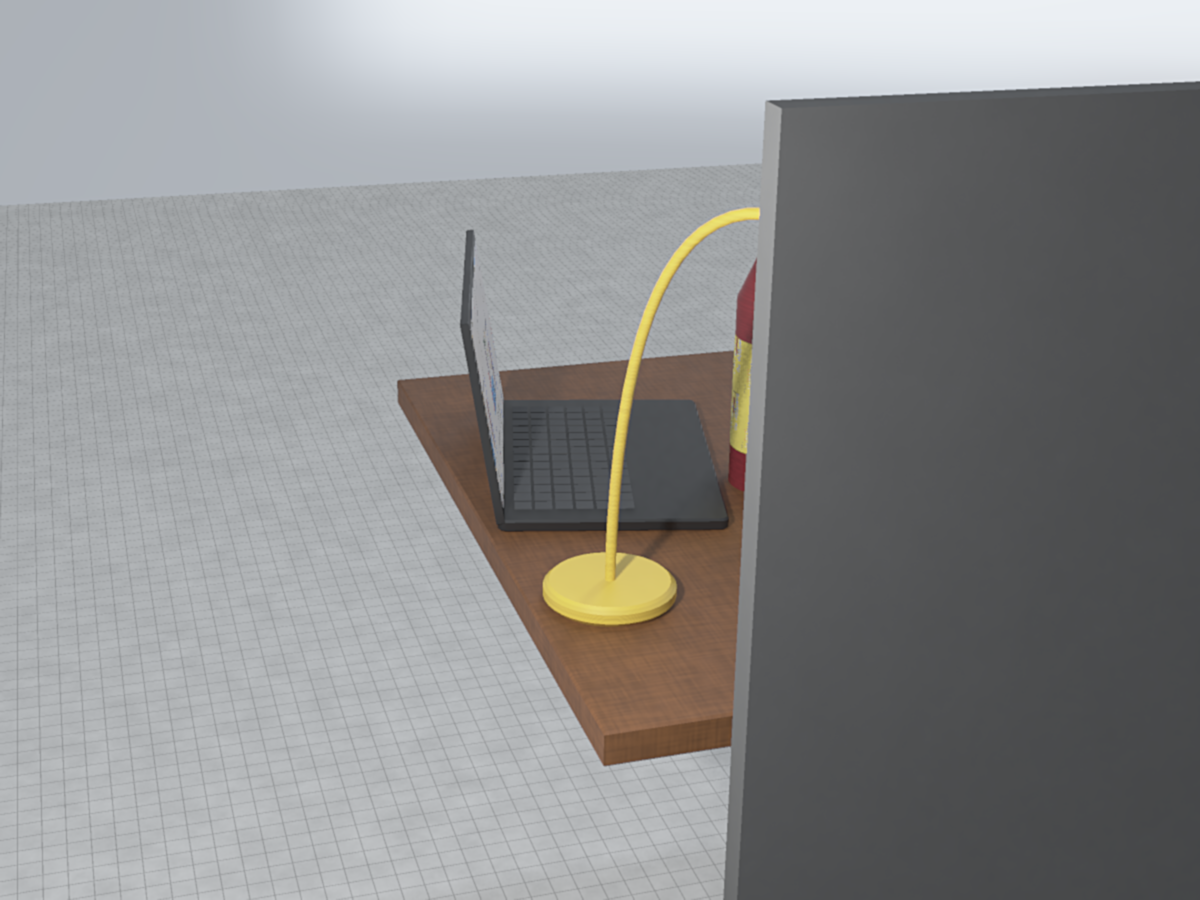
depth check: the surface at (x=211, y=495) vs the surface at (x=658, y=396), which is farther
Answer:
surface at (x=211, y=495)
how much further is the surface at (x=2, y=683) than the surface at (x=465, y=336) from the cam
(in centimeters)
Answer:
128
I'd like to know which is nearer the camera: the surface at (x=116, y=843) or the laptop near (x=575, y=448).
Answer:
laptop near (x=575, y=448)
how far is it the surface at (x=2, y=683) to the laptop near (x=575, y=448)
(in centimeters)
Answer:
146
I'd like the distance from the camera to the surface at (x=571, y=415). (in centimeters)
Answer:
181
